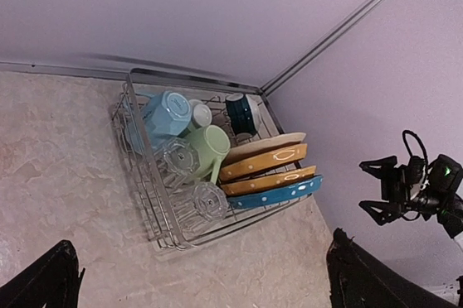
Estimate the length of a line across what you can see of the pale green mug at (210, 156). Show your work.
Physical size ≈ 9.5 cm
Endpoints: (204, 127), (216, 181)
Size in pixels = √((216 - 204)² + (181 - 127)²) = 55 px
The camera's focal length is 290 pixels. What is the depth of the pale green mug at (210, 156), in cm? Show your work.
Depth = focal length × physical size / size in pixels = 290 × 9.5 / 55 = 50.1 cm
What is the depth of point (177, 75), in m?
0.55
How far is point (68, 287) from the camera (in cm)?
8.3
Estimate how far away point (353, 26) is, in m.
0.84
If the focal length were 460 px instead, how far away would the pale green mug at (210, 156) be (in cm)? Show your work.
Depth = focal length × physical size / size in pixels = 460 × 9.5 / 55 = 79.5 cm
